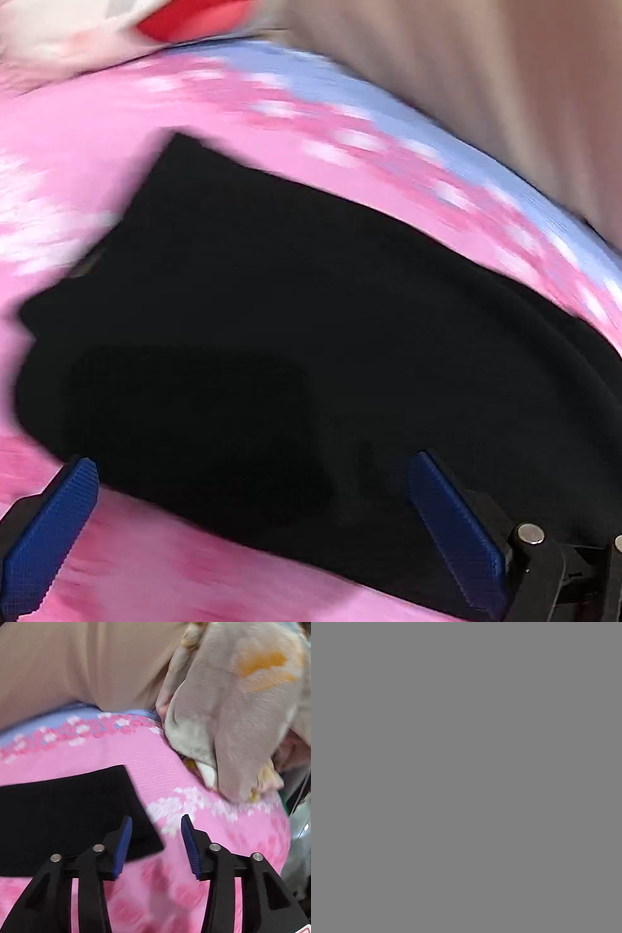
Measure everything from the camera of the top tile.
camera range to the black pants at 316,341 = 19 cm
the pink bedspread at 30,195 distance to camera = 21 cm
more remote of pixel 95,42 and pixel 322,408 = pixel 95,42
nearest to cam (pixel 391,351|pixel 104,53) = pixel 391,351
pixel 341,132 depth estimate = 35 cm
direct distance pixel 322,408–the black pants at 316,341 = 3 cm
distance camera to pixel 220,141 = 29 cm
